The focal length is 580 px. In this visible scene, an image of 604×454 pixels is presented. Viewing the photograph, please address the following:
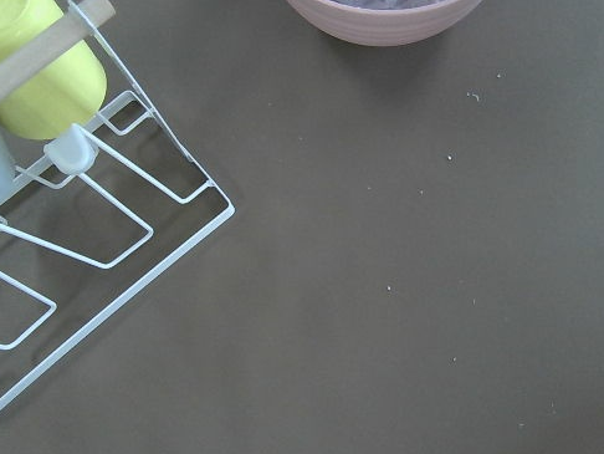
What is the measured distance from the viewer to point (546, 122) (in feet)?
1.439

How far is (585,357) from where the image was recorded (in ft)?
1.274

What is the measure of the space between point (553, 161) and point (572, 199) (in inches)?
1.28

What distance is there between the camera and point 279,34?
18.76 inches

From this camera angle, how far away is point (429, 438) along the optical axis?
382mm

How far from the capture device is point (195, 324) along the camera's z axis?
415 mm

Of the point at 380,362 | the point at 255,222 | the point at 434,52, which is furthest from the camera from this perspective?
the point at 434,52

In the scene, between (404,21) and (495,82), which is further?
(495,82)

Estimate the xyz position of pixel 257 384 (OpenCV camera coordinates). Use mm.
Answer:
(-31, 110, 400)

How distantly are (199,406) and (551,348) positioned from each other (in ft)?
0.806

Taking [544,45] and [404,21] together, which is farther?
[544,45]

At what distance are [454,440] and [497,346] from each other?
71mm

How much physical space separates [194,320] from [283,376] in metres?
0.076

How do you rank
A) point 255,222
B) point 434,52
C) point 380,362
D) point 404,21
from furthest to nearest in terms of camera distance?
1. point 434,52
2. point 255,222
3. point 380,362
4. point 404,21

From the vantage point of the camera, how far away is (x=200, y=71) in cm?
47.2

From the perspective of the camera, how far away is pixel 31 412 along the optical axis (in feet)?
1.334

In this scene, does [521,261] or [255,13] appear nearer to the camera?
[521,261]

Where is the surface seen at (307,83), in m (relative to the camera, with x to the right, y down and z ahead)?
(0.005, -0.114, 0.462)

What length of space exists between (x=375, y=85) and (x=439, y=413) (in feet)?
0.823

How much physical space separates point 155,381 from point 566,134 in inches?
13.86

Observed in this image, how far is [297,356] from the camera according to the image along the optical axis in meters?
0.403

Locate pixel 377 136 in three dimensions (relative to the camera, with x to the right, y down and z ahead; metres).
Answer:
(0.058, -0.070, 0.445)

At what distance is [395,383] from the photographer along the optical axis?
1.289 feet
